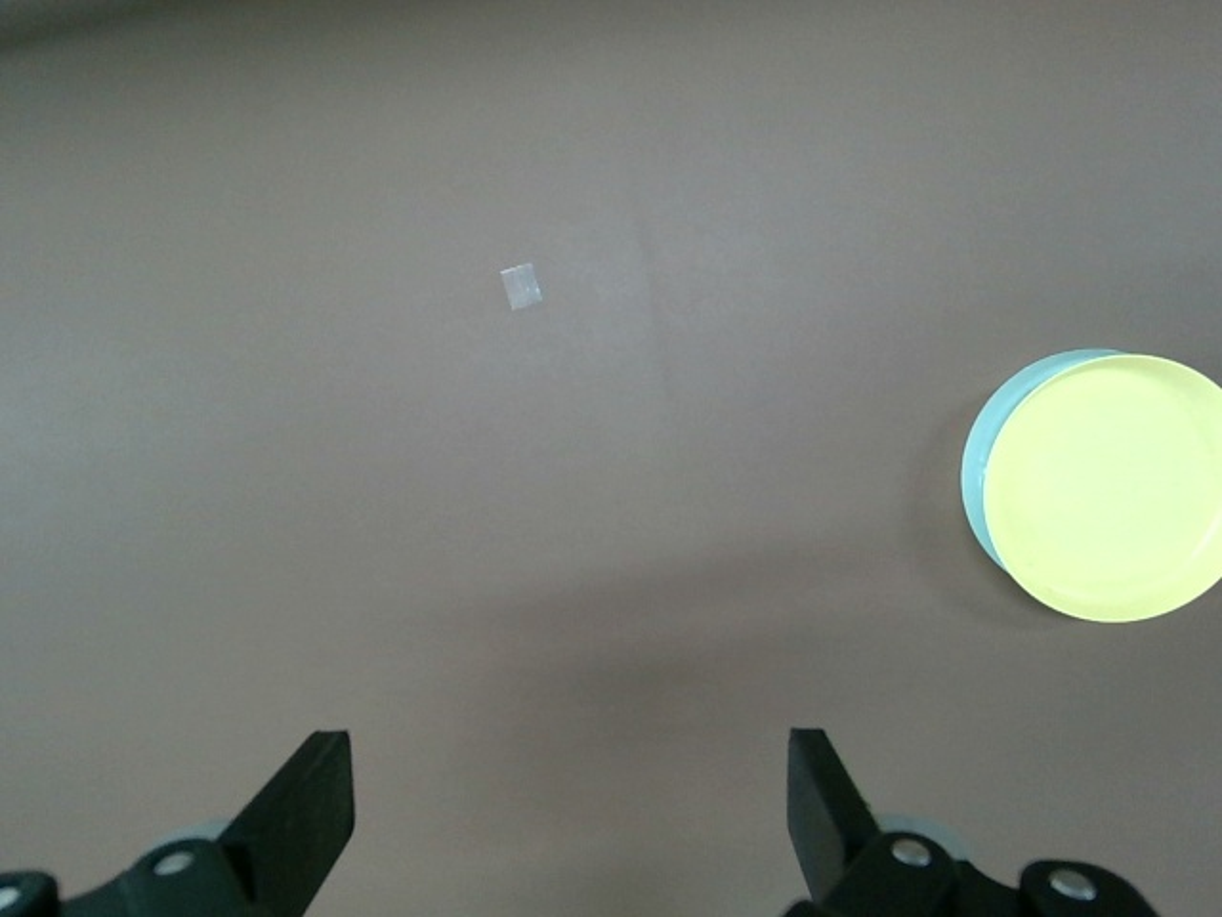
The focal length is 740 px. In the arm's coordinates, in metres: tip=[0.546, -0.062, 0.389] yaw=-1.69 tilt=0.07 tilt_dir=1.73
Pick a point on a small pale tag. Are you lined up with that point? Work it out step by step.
Small pale tag: pixel (520, 287)
Where the gripper would land: (639, 493)
Offset right in the picture ≈ -0.085 m
Offset up in the picture ≈ 0.154 m
Picture right, in the arm's axes = (cos(yaw), sin(yaw)) = (cos(-1.69), sin(-1.69)) = (-0.119, -0.993)
Picture up, in the arm's axes = (-sin(yaw), cos(yaw)) = (0.993, -0.119)
Move = offset right × picture right + offset up × picture up = -0.085 × (-0.119, -0.993) + 0.154 × (0.993, -0.119) = (0.163, 0.066) m
New position = tip + move = (0.546, -0.062) + (0.163, 0.066) = (0.709, 0.004) m
Length of the move = √(0.163² + 0.066²) = 0.176 m
Lined up (within 0.02 m)? 0.176 ≥ 0.02, so no
